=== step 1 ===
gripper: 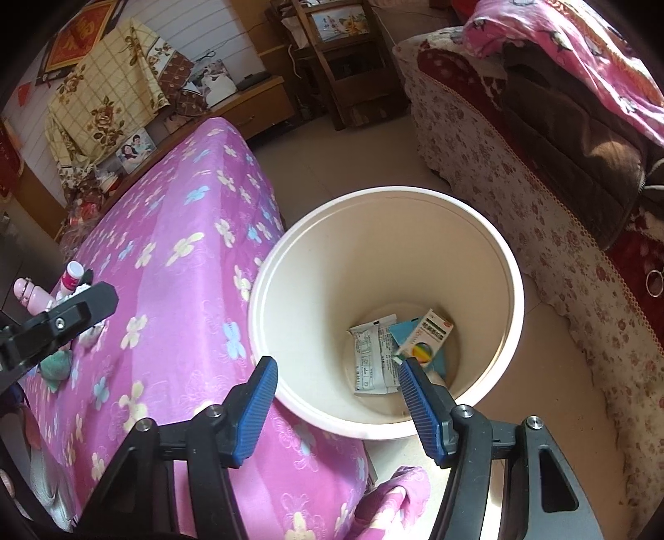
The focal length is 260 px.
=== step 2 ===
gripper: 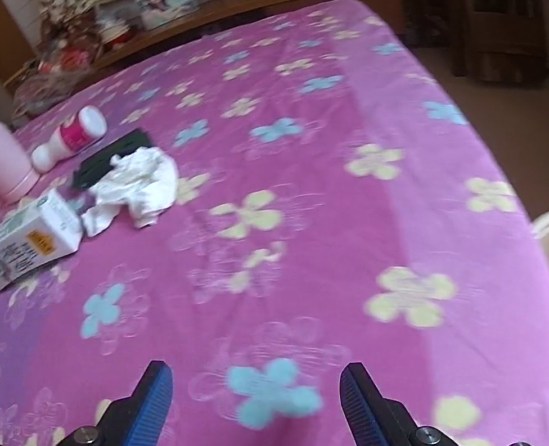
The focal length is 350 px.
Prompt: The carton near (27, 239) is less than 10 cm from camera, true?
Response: No.

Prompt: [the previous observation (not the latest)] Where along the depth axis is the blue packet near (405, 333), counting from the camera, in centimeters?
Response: The blue packet near (405, 333) has a depth from the camera of 41.4 cm.

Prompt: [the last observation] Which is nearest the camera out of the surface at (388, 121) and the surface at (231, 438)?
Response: Comparing the surface at (388, 121) with the surface at (231, 438), the nearer to the camera is the surface at (231, 438).

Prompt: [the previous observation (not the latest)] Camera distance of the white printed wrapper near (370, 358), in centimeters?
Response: The distance between the lens and the white printed wrapper near (370, 358) is 42.4 cm.

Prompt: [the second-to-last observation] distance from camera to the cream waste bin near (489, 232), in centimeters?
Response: The distance from the camera to the cream waste bin near (489, 232) is 20.9 cm.

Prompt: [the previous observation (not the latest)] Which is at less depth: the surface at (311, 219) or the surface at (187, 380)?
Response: Measured from the camera, the closer of the surface at (311, 219) and the surface at (187, 380) is the surface at (187, 380).

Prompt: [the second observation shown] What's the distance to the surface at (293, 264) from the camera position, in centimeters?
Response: The distance between the lens and the surface at (293, 264) is 18.7 cm.

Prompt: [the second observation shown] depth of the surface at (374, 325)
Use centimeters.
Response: Relative to the camera, the surface at (374, 325) sits at a depth of 15.1 cm.

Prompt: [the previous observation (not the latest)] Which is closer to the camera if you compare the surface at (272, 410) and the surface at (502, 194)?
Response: Between the surface at (272, 410) and the surface at (502, 194), the one more in the foreground is the surface at (272, 410).

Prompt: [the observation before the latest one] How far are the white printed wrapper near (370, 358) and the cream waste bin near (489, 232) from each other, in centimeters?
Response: As the crow flies, the white printed wrapper near (370, 358) to the cream waste bin near (489, 232) is 28.8 cm.

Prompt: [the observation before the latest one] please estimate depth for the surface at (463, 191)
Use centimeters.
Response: In camera coordinates, the surface at (463, 191) has a depth of 62.6 cm.

